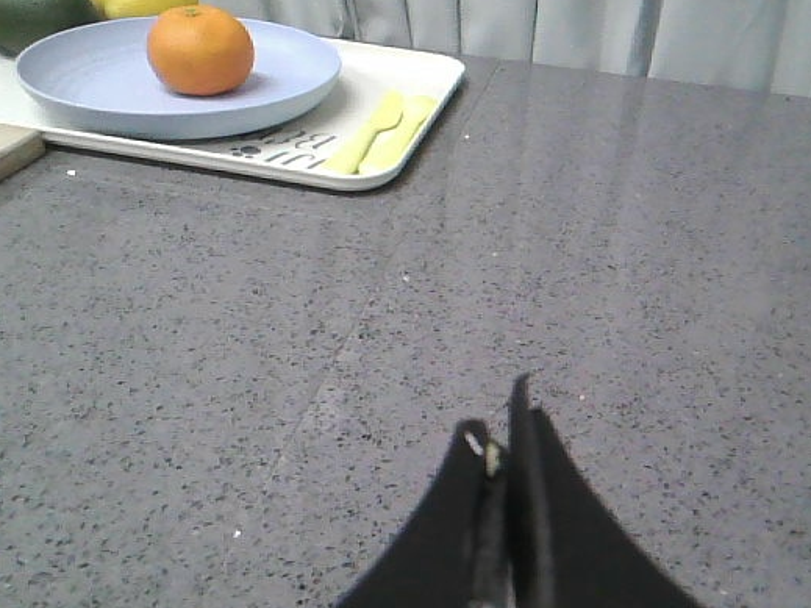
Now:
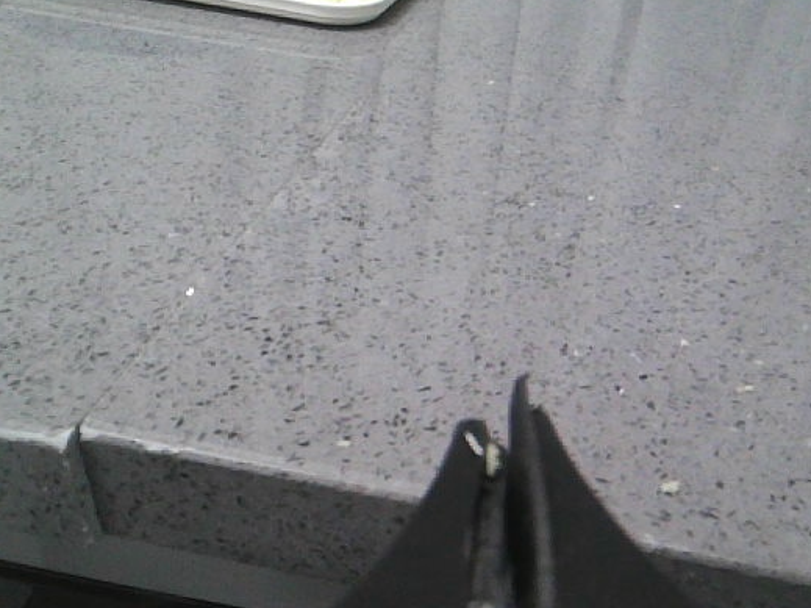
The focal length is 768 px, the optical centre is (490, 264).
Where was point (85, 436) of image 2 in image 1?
out of view
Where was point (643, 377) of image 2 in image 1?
out of view
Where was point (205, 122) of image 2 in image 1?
[241, 326]
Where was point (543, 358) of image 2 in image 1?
hidden
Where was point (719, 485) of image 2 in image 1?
out of view
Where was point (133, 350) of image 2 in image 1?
[191, 606]
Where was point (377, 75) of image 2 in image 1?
[392, 253]
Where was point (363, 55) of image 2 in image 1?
[379, 228]
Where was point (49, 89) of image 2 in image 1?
[104, 295]
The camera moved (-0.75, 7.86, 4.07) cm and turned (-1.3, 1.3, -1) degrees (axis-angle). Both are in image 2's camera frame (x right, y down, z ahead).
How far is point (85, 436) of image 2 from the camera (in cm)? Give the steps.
Match in image 1: out of view, so can't triangulate
Depth by eye ~ 18.2 cm
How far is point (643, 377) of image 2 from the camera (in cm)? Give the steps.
Match in image 1: out of view, so can't triangulate
Depth by eye ~ 21.9 cm
